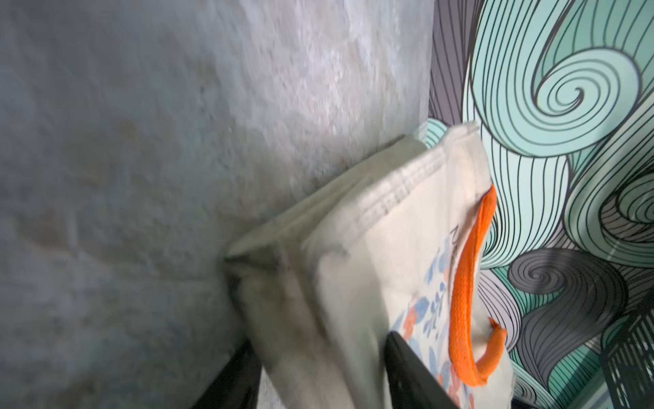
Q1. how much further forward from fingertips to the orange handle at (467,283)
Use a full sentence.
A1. For the fingertips to be even with the orange handle at (467,283), the arm must advance 2.4 in.

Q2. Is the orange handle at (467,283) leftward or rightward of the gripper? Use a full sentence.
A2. To center on the orange handle at (467,283), the arm must translate right.

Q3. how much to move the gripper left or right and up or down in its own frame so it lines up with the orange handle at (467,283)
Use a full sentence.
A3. The alignment correction needed for the orange handle at (467,283) in the end effector's frame is 4.0 in to the right and 1.2 in down.

